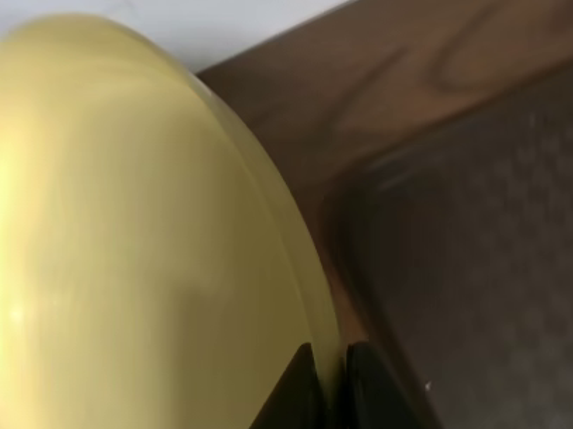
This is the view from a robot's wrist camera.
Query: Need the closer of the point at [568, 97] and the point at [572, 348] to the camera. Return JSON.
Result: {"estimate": "point at [572, 348]"}
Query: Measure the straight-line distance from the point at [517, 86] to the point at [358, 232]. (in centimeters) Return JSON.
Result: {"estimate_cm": 15.2}
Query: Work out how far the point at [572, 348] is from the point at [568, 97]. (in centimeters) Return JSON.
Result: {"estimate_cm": 16.3}
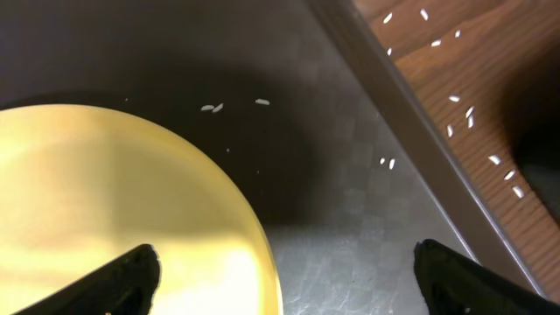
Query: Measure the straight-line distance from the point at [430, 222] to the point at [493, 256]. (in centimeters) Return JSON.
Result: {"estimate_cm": 4.1}
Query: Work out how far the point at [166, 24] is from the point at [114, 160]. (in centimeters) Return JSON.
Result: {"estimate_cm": 7.6}
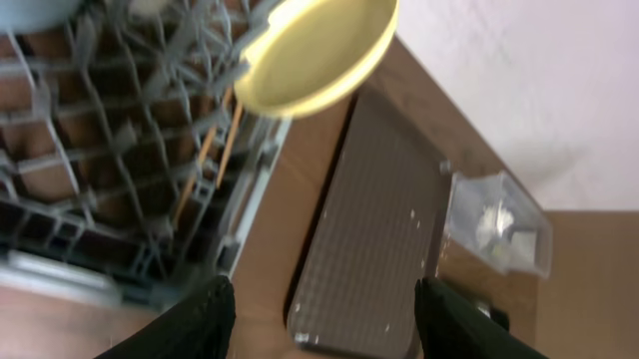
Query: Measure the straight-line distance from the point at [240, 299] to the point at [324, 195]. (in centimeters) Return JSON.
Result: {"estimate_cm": 17.7}
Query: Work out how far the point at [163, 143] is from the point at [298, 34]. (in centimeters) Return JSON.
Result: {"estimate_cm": 18.4}
